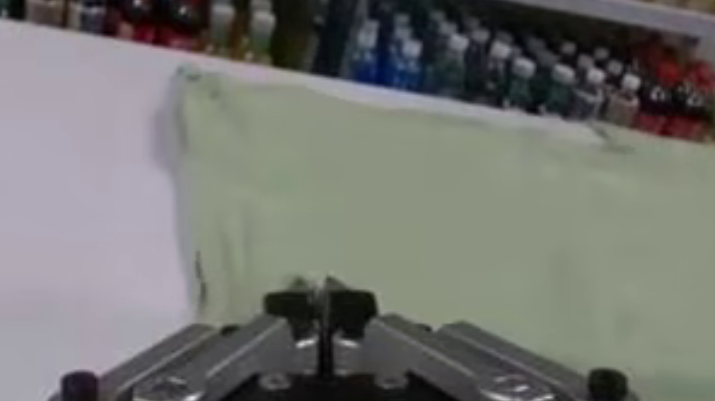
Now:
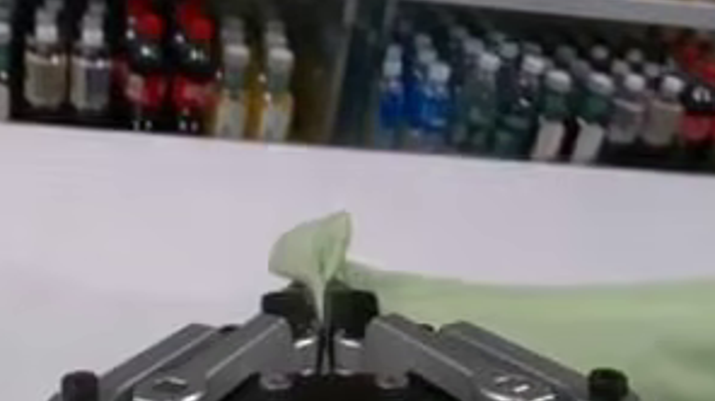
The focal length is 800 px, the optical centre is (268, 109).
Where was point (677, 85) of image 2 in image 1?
[636, 83]
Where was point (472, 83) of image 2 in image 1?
[442, 62]
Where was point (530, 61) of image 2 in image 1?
[498, 47]
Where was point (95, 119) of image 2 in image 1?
hidden
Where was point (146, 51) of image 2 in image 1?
[138, 3]
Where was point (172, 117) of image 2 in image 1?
hidden
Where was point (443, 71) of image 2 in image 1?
[415, 47]
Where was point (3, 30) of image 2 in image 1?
out of view
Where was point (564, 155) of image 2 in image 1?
hidden
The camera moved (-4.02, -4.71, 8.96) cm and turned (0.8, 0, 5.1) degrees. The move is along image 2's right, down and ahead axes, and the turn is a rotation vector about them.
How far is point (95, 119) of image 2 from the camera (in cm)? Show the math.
Match in image 1: hidden, so can't triangulate
Depth by eye ≈ 125.9 cm
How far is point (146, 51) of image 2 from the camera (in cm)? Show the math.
Match in image 1: (138, 3)
Lens distortion: small
Corrected for the turn = (138, 3) rotated by (-0.8, 0, -5.1) degrees = (130, 26)
Disparity in y = 26 − 51 = -25 px
Pixels from centre = 26 − 109 = -83 px
Depth = (focal length × move down − pixels from centre × move ahead) / disparity = (800 × (-4.71) − (-83) × 8.96) / (-25) = (-3768 − (-743.68)) / (-25) = -3024.32 / (-25) = 121.0 cm
